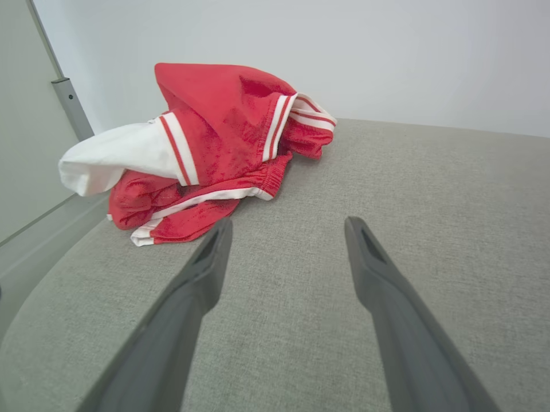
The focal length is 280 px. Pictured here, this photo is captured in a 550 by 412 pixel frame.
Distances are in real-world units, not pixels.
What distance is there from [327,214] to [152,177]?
0.161 m

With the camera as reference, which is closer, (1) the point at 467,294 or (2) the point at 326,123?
(1) the point at 467,294

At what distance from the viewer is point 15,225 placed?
0.698 m

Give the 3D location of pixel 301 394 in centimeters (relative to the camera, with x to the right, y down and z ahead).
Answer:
(1.5, 11.2, 15.6)

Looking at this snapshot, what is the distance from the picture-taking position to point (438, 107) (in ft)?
1.920

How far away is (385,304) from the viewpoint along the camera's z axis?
0.071 meters

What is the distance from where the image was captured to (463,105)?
22.31 inches

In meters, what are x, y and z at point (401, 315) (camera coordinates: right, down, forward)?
(0.032, 0.027, 0.066)

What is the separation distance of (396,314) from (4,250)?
0.951m

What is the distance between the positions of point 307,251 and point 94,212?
0.922 m

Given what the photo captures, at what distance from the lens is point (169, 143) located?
234 millimetres

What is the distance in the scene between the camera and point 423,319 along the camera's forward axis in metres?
0.063

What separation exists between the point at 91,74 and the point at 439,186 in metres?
0.959

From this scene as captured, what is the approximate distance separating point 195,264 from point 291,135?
0.258m

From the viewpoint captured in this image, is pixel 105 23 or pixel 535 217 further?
pixel 105 23

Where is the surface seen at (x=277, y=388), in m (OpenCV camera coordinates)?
(0.001, 0.110, 0.160)

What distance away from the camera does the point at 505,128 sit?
55.8 centimetres

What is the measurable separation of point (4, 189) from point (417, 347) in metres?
0.928

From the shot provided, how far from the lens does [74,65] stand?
821 mm

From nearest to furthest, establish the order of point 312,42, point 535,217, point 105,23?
point 535,217
point 312,42
point 105,23

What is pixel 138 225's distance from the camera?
0.274m

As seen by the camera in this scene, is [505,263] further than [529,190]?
No

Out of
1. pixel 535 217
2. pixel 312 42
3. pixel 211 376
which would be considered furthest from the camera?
pixel 312 42
